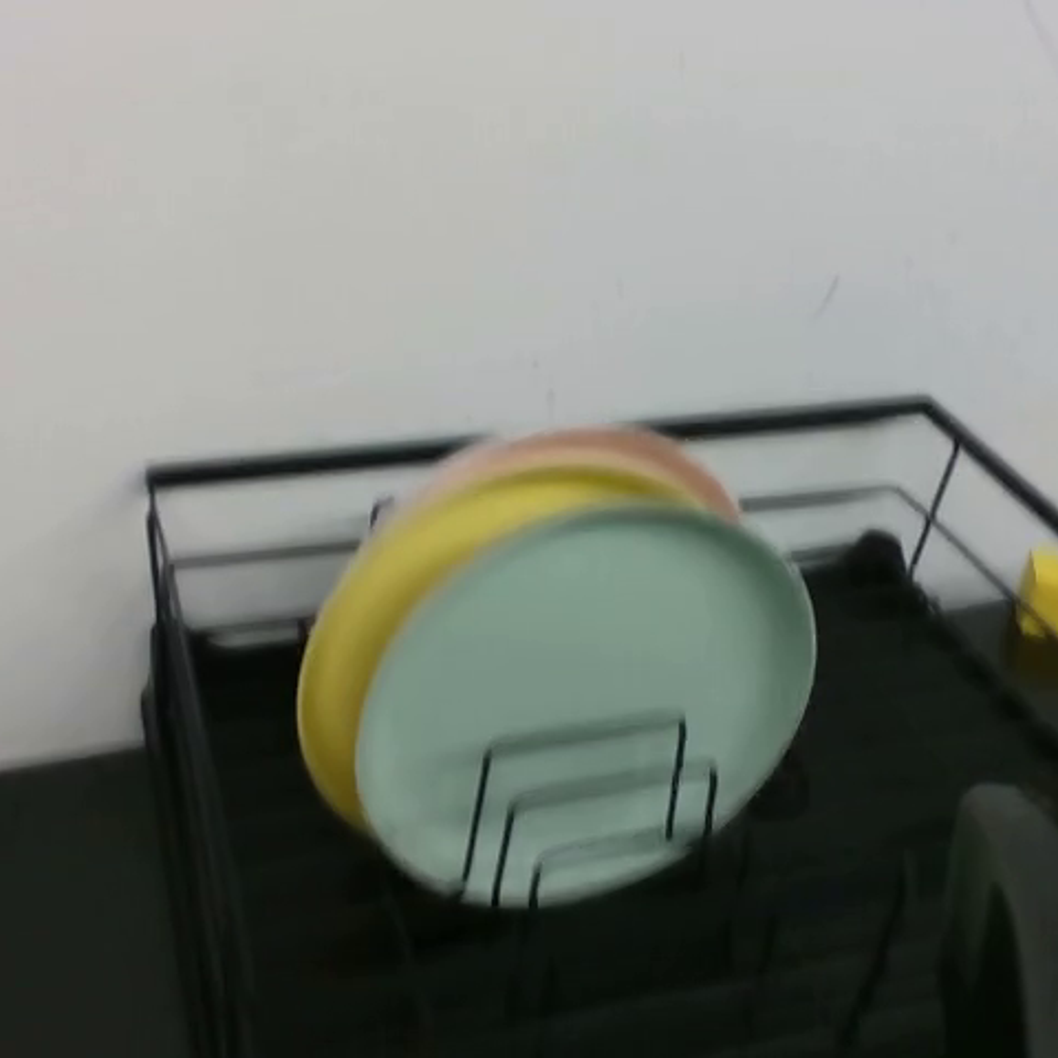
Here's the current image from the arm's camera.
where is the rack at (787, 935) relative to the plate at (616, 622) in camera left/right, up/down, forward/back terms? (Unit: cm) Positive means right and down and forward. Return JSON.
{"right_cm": 7.5, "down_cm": 13.6, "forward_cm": 1.8}
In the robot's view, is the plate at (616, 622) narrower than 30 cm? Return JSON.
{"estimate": true}
